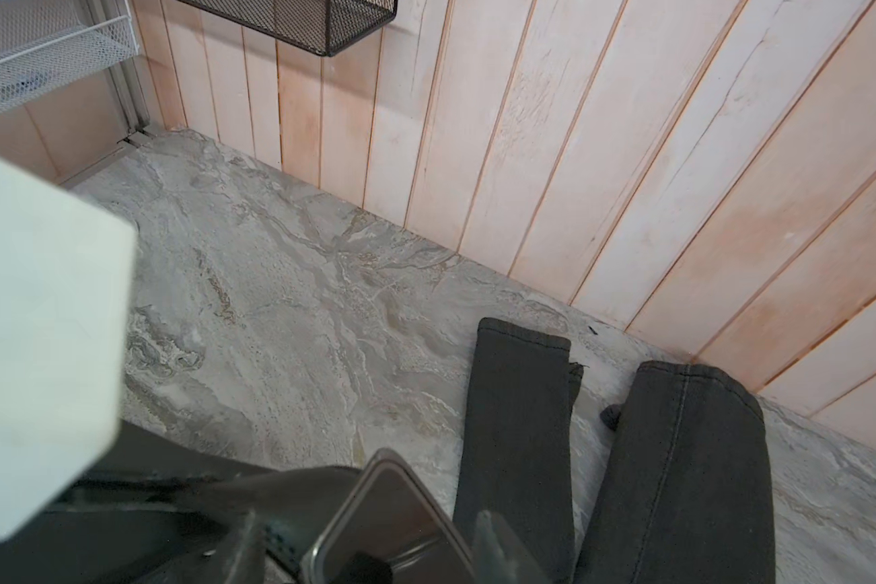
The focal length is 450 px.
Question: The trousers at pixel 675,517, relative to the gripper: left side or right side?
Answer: Right

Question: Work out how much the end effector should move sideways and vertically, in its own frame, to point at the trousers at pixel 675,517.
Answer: Right 24.5 centimeters / down 23.4 centimeters

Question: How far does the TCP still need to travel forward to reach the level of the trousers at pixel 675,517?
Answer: 18.9 centimeters

